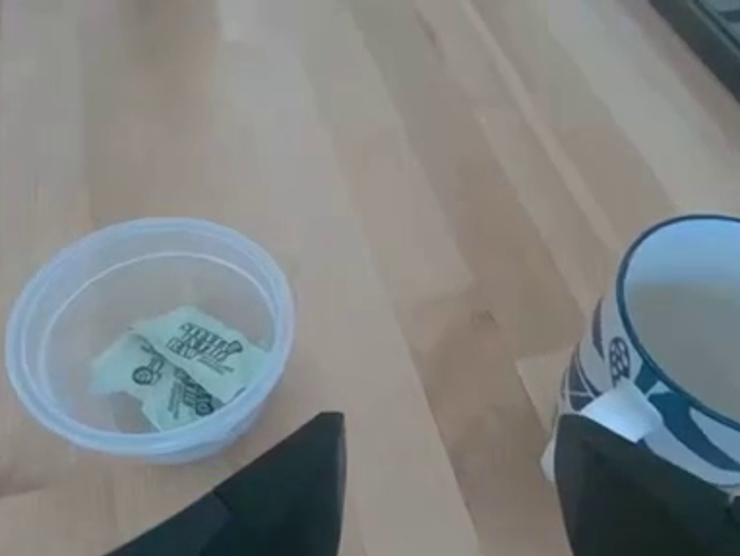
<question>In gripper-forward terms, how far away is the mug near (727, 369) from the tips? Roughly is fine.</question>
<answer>13 cm forward.</answer>
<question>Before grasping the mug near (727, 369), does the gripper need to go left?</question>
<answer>no</answer>
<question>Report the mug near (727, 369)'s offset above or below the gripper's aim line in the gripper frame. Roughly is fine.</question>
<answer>4 cm down.</answer>
